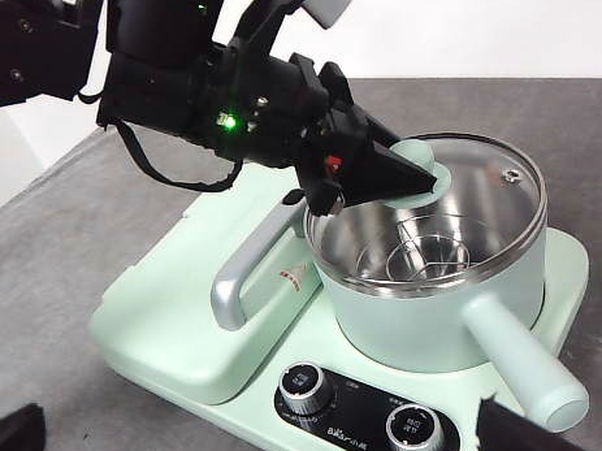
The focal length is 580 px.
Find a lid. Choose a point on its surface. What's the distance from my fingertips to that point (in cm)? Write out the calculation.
Where the fingertips would meet: at (264, 420), depth ≈ 12.3 cm
Lid: at (381, 248), depth ≈ 42.0 cm
Forward = object depth − fingertip depth = 42.0 − 12.3 = 29.7 cm
Right of the fingertips ≈ 8.6 cm
Down from the fingertips ≈ -5.2 cm
Straight-line distance = √(forward² + right² + down²) = √(29.7² + 8.6² + (-5.2)²) = 31.4 cm
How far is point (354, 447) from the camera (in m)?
0.385
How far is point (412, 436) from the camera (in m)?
0.359
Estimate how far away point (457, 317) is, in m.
0.359
